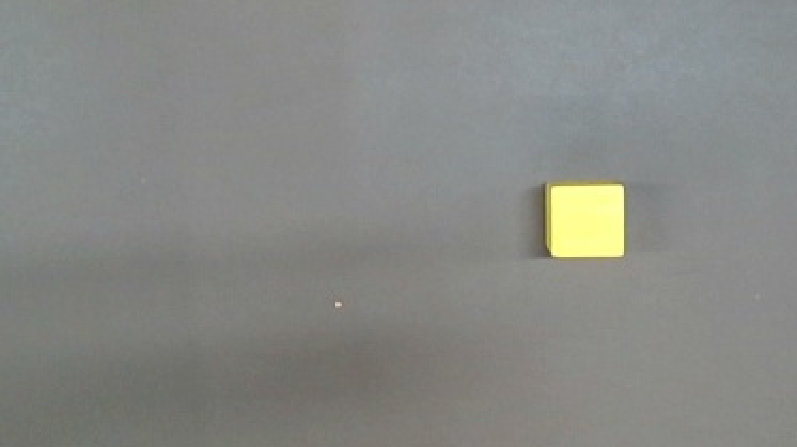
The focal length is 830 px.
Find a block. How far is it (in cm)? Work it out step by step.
Location: (586, 219)
Edge pixels: (543, 220), (624, 220)
Size in the image = 624 - 543 = 81 px
Real size ≈ 5.5 cm
Distance from the camera = focal length · real size / size in the image = 830 · 5.5 / 81 = 56.4 cm
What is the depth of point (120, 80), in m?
0.608
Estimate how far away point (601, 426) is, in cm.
62.0
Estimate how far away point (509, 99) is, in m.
0.604
